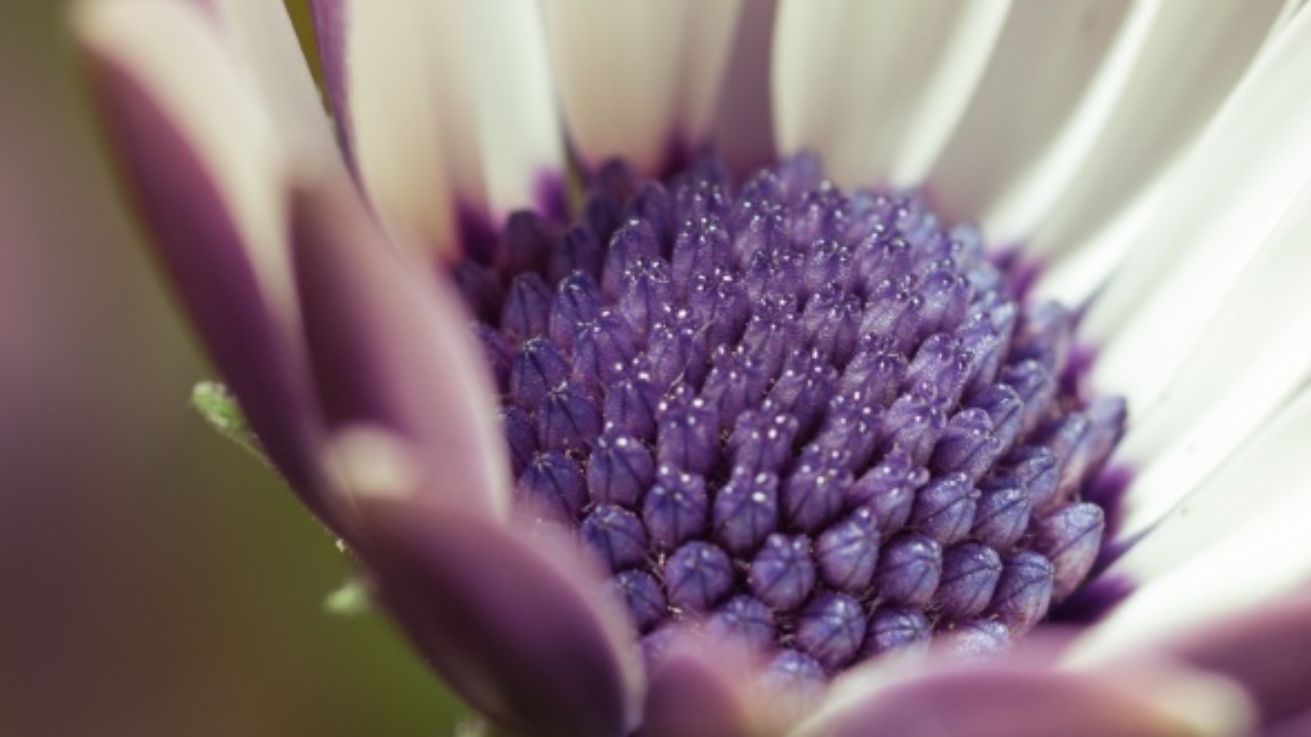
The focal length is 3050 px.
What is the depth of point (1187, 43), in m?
0.071
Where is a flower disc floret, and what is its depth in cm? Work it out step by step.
Position in the image: (793, 410)
Edge pixels: (457, 270), (1100, 539)
Size in pixels = √((1100 − 457)² + (539 − 270)²) = 697 px
Real size ≈ 1.5 cm
Distance = focal length × real size / size in pixels = 3050 × 1.5 / 697 = 6.6 cm
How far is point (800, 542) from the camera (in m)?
0.063
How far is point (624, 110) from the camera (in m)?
0.074
